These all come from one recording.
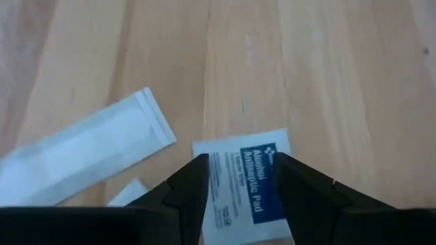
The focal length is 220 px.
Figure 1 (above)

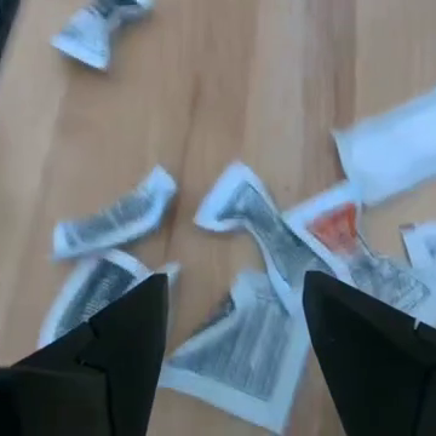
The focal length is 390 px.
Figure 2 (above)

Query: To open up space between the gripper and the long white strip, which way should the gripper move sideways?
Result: left
